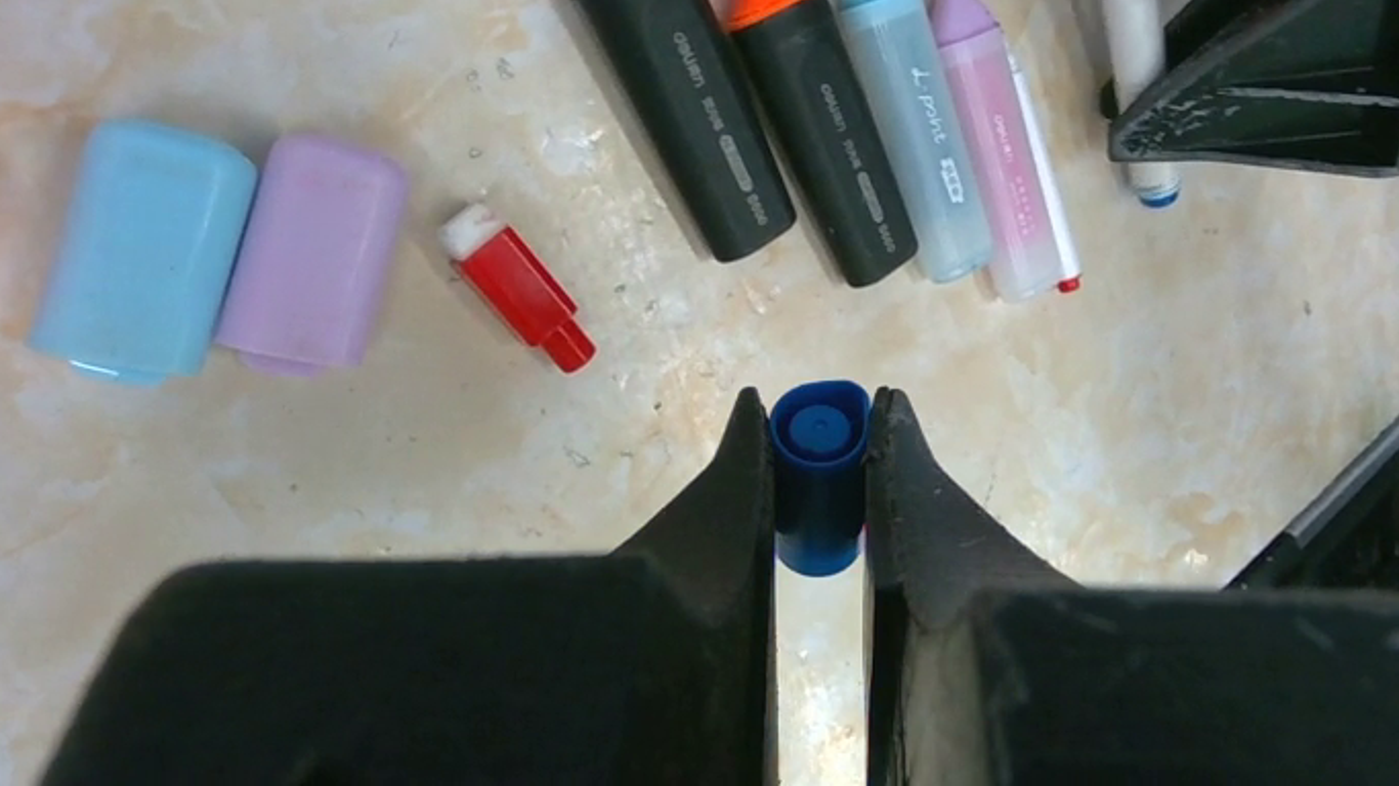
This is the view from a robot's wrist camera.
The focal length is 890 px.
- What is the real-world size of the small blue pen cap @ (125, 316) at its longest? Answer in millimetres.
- 42mm.
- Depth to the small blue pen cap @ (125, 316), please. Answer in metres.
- 0.142m.
